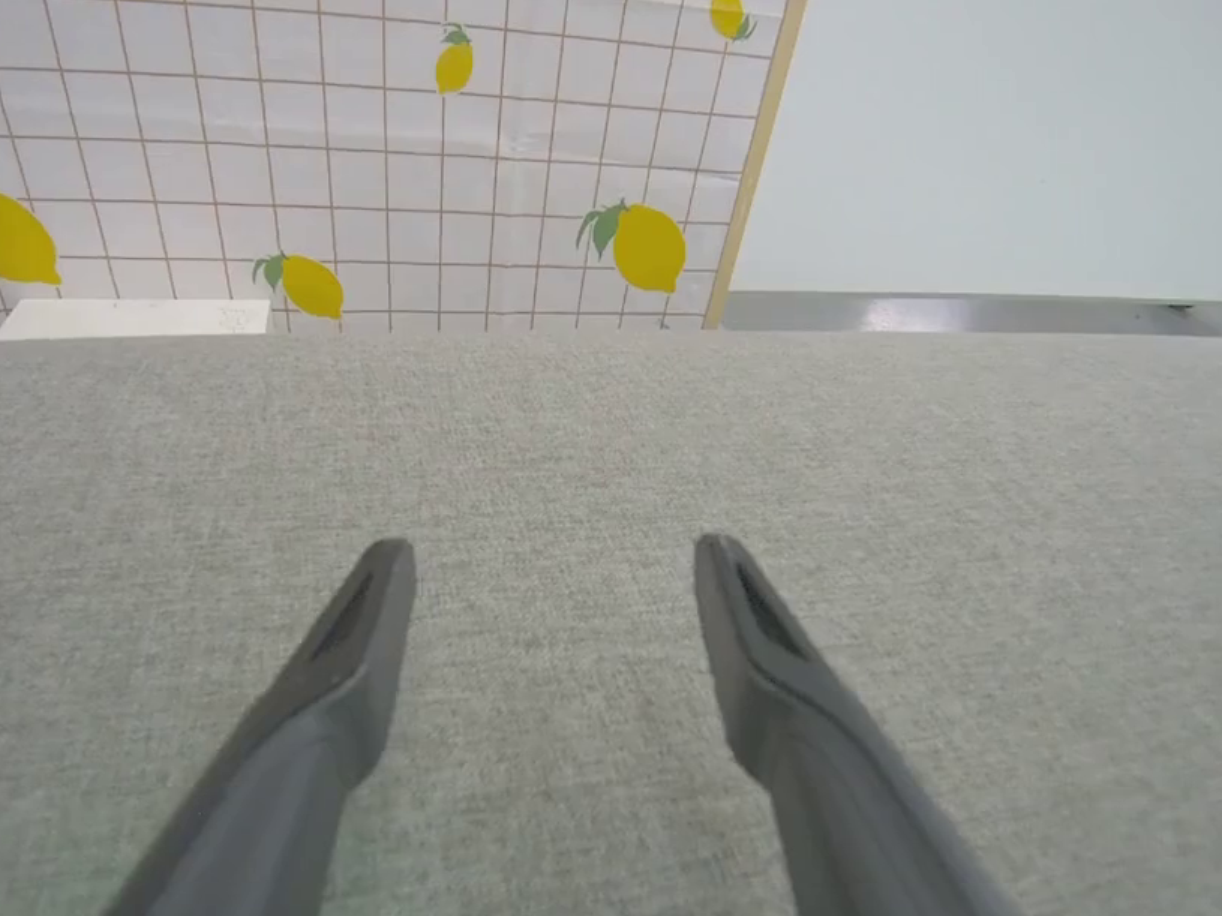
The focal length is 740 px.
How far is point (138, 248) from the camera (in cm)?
66.2
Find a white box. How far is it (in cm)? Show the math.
Position in the image: (132, 317)
Opposite edges: (4, 320), (270, 313)
Size in the image = √((270 − 4)² + (320 − 313)²) = 266 px
True size ≈ 22.9 cm
Depth = focal length × true size / size in the image = 740 × 22.9 / 266 = 63.7 cm
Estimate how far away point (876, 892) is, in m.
0.07
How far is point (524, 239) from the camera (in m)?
0.73
